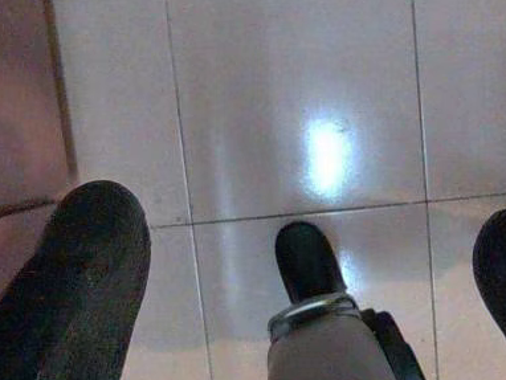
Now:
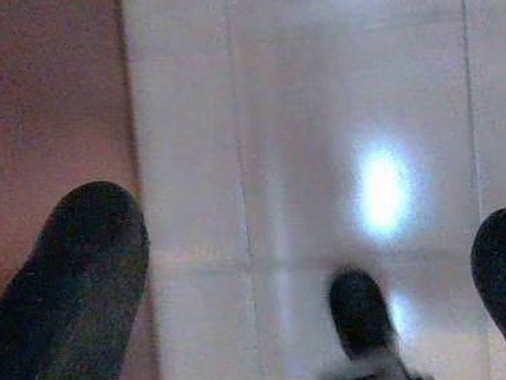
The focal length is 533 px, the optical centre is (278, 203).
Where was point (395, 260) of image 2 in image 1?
[343, 212]
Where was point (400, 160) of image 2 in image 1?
[344, 110]
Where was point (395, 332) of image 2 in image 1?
[345, 284]
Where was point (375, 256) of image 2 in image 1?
[322, 209]
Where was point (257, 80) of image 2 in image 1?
[194, 24]
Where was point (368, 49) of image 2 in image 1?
out of view
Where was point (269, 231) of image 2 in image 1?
[211, 186]
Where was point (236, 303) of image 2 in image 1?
[179, 263]
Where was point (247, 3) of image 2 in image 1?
out of view
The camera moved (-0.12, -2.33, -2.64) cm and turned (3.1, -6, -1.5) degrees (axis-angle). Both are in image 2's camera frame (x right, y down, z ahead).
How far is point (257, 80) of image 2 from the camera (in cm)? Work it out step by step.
Same point in image 1: (194, 24)
Lens distortion: small
Without the rotation = (194, 24) rotated by (-3.1, 6, 1.5) degrees = (256, 56)
Parallax in y = 56 - 80 = -24 px
Pixels from centre = 56 - 203 = -147 px
Depth = (focal length · move down - pixels from centre · move ahead) / parallax = (533 · (-2.33) - (-147) · (-2.64)) / (-24) = (-1241.89 - 388.08) / (-24) = -1629.97 / (-24) = 67.9 cm
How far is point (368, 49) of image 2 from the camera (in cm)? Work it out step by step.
Same point in image 1: out of view, so can't triangulate
Depth ≈ 65.4 cm
